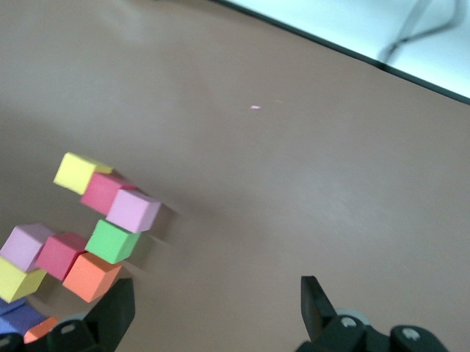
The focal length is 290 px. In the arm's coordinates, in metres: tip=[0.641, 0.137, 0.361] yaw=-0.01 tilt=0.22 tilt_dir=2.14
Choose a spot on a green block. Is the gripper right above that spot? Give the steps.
Green block: pixel (113, 243)
Spot straight below the gripper: (253, 222)
Error right in the image ≈ -0.239 m
Error up in the image ≈ -0.032 m
Image right, in the arm's axes = (cos(yaw), sin(yaw)) = (cos(-0.01), sin(-0.01)) = (1.000, -0.010)
Image up, in the arm's axes = (-sin(yaw), cos(yaw)) = (0.010, 1.000)
Move = error right × image right + error up × image up = -0.239 × (1.000, -0.010) + (-0.032) × (0.010, 1.000) = (-0.239, -0.030) m
New position = tip + move = (0.641, 0.137) + (-0.239, -0.030) = (0.402, 0.107) m
Length of the move = √((-0.239)² + (-0.030)²) = 0.241 m
Lined up (within 0.02 m)? 0.241 ≥ 0.02, so no
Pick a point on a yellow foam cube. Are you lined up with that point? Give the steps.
Yellow foam cube: pixel (76, 170)
Spot straight below the gripper: (253, 222)
Error right in the image ≈ -0.311 m
Error up in the image ≈ 0.097 m
Image right, in the arm's axes = (cos(yaw), sin(yaw)) = (cos(-0.01), sin(-0.01)) = (1.000, -0.010)
Image up, in the arm's axes = (-sin(yaw), cos(yaw)) = (0.010, 1.000)
Move = error right × image right + error up × image up = -0.311 × (1.000, -0.010) + 0.097 × (0.010, 1.000) = (-0.310, 0.100) m
New position = tip + move = (0.641, 0.137) + (-0.310, 0.100) = (0.331, 0.237) m
Length of the move = √((-0.310)² + 0.100²) = 0.326 m
Lined up (within 0.02 m)? 0.326 ≥ 0.02, so no
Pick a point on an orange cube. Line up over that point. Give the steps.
Orange cube: pixel (90, 278)
Spot straight below the gripper: (253, 222)
Error right in the image ≈ -0.281 m
Error up in the image ≈ -0.093 m
Image right, in the arm's axes = (cos(yaw), sin(yaw)) = (cos(-0.01), sin(-0.01)) = (1.000, -0.010)
Image up, in the arm's axes = (-sin(yaw), cos(yaw)) = (0.010, 1.000)
Move = error right × image right + error up × image up = -0.281 × (1.000, -0.010) + (-0.093) × (0.010, 1.000) = (-0.282, -0.090) m
New position = tip + move = (0.641, 0.137) + (-0.282, -0.090) = (0.359, 0.047) m
Length of the move = √((-0.282)² + (-0.090)²) = 0.296 m
Lined up already (within 0.02 m)? 0.296 ≥ 0.02, so no
